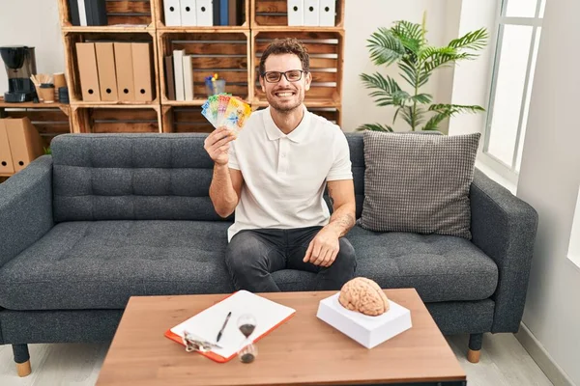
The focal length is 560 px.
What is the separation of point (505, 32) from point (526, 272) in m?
1.70

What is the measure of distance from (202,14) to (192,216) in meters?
1.31

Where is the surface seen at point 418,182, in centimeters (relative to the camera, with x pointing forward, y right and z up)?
(241, 55, 4)

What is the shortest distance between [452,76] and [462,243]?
1.48 meters

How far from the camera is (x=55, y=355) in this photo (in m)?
2.30

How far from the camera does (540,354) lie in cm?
223

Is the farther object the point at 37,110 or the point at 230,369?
the point at 37,110

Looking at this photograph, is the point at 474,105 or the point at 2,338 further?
the point at 474,105

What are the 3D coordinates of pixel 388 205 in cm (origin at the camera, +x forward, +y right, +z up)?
(244, 42, -5)

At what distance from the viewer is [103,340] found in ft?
7.00

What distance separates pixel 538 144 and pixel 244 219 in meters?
1.23

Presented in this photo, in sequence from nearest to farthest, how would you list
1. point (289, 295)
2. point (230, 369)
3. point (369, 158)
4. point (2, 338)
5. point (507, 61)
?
1. point (230, 369)
2. point (289, 295)
3. point (2, 338)
4. point (369, 158)
5. point (507, 61)

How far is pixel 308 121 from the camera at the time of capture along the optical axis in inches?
86.7

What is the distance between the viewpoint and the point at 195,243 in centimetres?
232

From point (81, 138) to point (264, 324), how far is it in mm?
1449

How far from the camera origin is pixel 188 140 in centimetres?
255

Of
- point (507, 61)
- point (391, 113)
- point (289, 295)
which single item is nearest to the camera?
point (289, 295)

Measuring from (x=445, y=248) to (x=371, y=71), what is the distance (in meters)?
1.81

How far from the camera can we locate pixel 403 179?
2.42 m

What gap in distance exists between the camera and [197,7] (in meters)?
3.22

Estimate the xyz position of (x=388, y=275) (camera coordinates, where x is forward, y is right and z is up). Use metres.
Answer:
(2.11, 0.37, -0.31)

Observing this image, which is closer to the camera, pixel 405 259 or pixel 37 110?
pixel 405 259

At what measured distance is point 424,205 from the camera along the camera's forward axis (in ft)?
7.89
